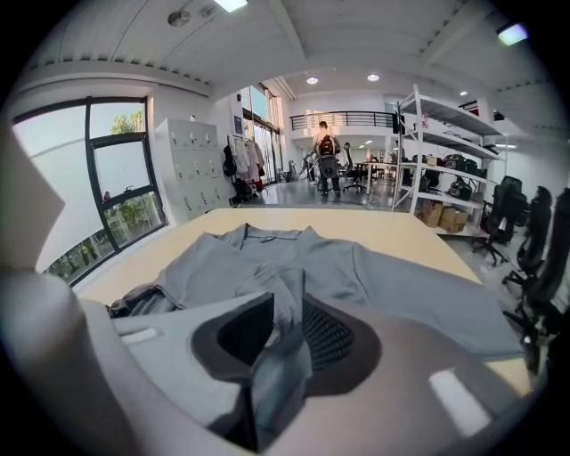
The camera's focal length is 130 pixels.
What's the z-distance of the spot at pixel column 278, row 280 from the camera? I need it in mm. 214
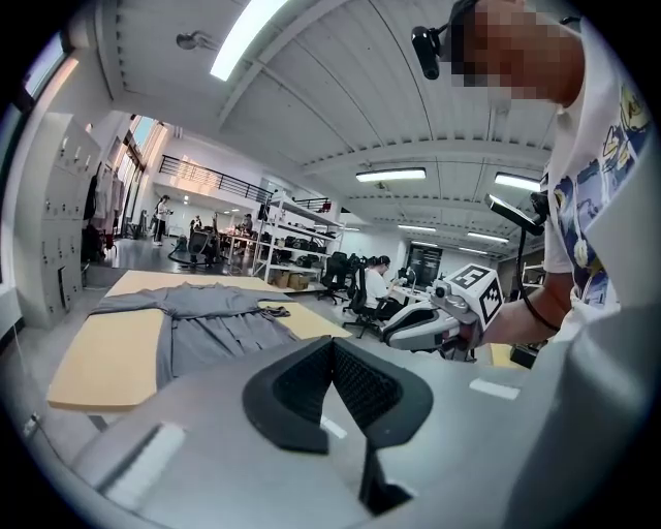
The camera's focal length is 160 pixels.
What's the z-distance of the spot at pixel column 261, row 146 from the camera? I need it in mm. 2451
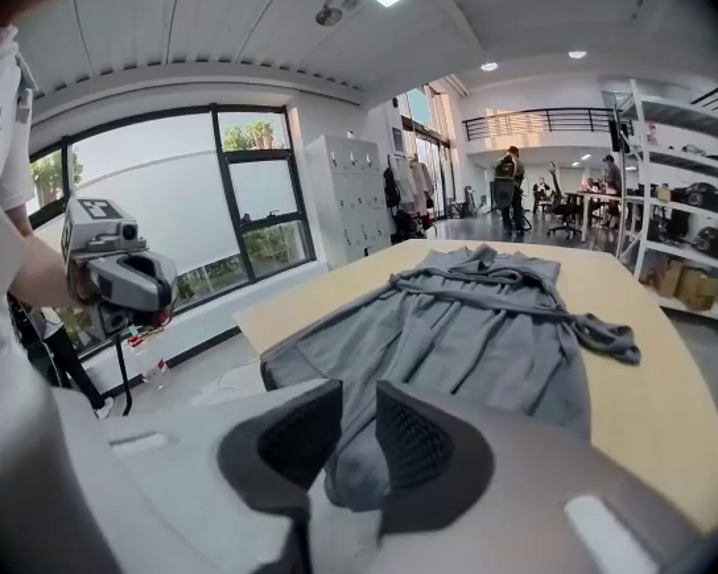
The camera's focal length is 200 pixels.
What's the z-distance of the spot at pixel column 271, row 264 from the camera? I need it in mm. 2428
